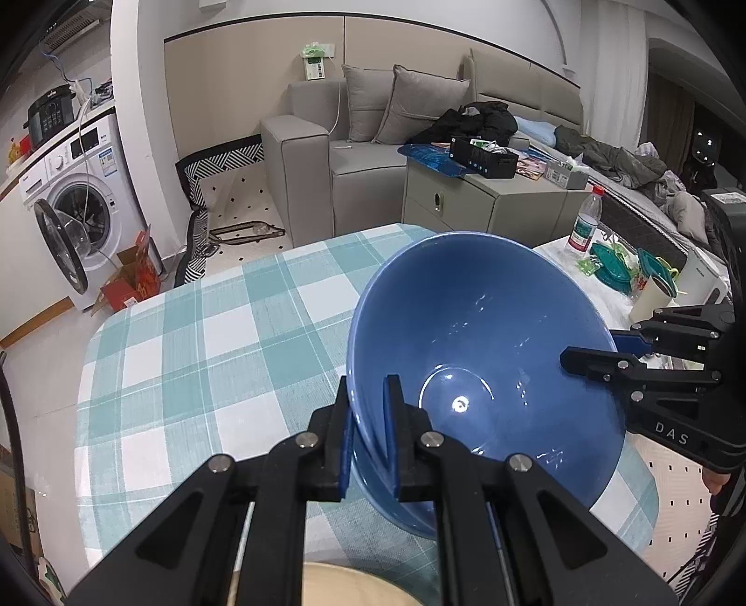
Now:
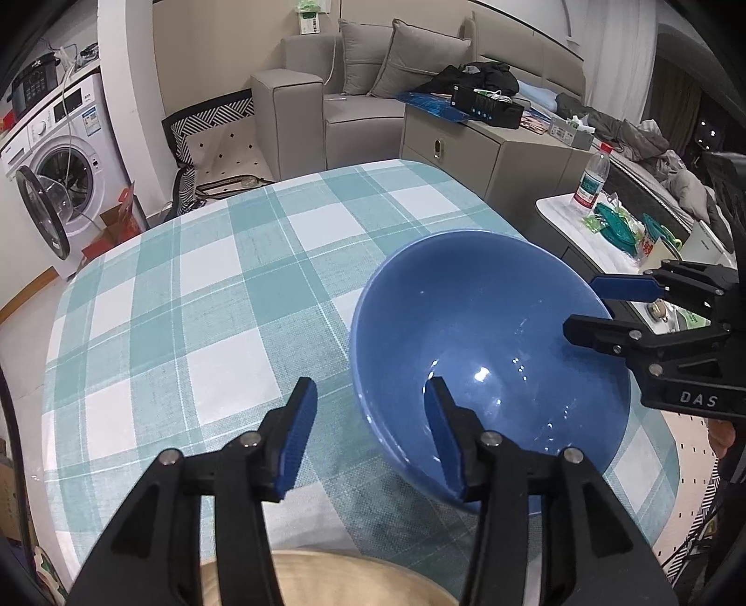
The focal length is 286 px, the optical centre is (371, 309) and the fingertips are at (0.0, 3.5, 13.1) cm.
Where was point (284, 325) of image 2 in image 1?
[296, 390]
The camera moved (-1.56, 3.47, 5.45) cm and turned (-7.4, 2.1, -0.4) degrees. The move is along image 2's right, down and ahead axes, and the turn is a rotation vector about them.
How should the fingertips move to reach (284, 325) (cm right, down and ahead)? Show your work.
Same point in image 1: (296, 390)
Lens distortion: too large to triangulate
Depth ≈ 25.0 cm
Right of the camera ≈ -7.8 cm
Down from the camera ≈ 1.4 cm
From the fingertips = (right, down, depth) - fingertips = (-7.8, 1.4, 25.0) - (0.0, 3.5, 13.1) = (-7.8, -2.1, 11.9) cm
Between the fingers? no
